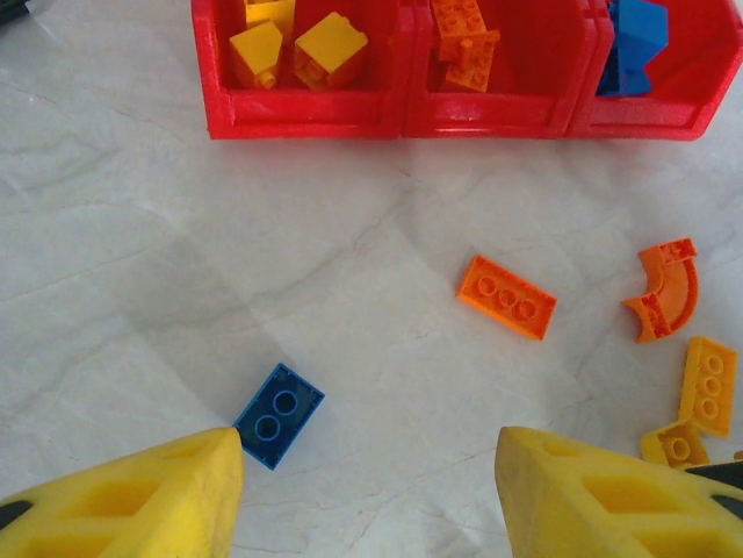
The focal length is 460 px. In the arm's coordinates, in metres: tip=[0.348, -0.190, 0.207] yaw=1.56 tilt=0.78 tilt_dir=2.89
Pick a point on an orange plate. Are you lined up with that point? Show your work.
Orange plate: at (506, 297)
Where the gripper would land, going straight down: (298, 432)
Gap right in the image ≈ 0.136 m
Gap up in the image ≈ 0.083 m
Image right, in the arm's axes = (cos(yaw), sin(yaw)) = (cos(1.56), sin(1.56)) = (0.011, 1.000)
Image up, in the arm's axes = (-sin(yaw), cos(yaw)) = (-1.000, 0.011)
Move = gap right × image right + gap up × image up = 0.136 × (0.011, 1.000) + 0.083 × (-1.000, 0.011) = (-0.082, 0.137) m
Goal = tip + move = (0.348, -0.190) + (-0.082, 0.137) = (0.266, -0.053) m
Distance to move = √((-0.082)² + 0.137²) = 0.160 m
Lined up (within 0.02 m)? 0.160 ≥ 0.02, so no
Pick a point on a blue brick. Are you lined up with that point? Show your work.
Blue brick: at (279, 415)
Where the gripper would land, going straight down: (298, 432)
Gap right in the image ≈ -0.011 m
Gap up in the image ≈ 0.009 m
Image right, in the arm's axes = (cos(yaw), sin(yaw)) = (cos(1.56), sin(1.56)) = (0.011, 1.000)
Image up, in the arm's axes = (-sin(yaw), cos(yaw)) = (-1.000, 0.011)
Move = gap right × image right + gap up × image up = -0.011 × (0.011, 1.000) + 0.009 × (-1.000, 0.011) = (-0.009, -0.011) m
Goal = tip + move = (0.348, -0.190) + (-0.009, -0.011) = (0.339, -0.201) m
Distance to move = √((-0.009)² + (-0.011)²) = 0.014 m
Lined up (within 0.02 m)? 0.014 < 0.02, so yes
